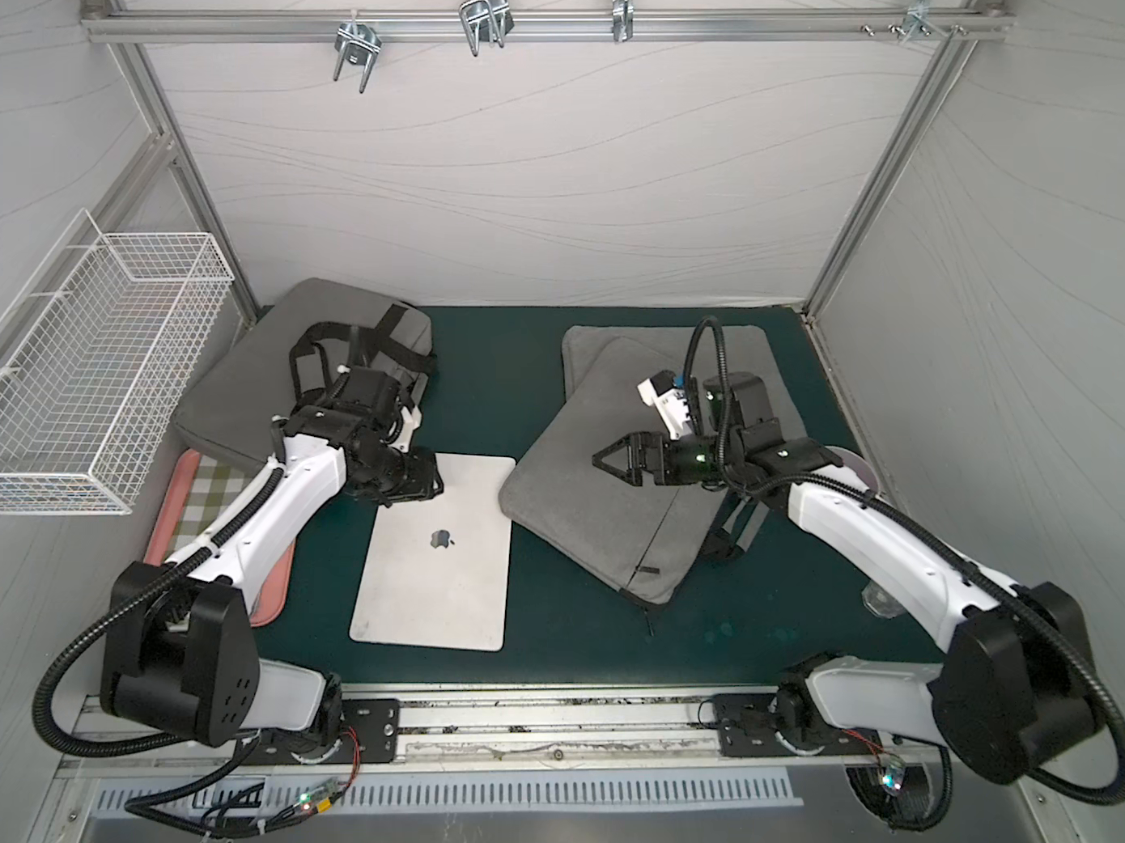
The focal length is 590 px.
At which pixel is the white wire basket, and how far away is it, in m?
(68, 403), 0.697 m
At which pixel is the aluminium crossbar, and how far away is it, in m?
(99, 23), 0.779 m
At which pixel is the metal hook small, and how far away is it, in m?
(621, 24), 0.797 m
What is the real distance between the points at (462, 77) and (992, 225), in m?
0.79
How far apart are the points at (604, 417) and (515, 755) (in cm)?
51.0
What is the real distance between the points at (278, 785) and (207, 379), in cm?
63.8
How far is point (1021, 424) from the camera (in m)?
0.78
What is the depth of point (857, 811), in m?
0.71
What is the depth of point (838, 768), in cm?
73.4
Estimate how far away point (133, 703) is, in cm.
42.8
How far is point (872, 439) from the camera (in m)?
1.10
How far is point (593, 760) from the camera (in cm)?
74.0
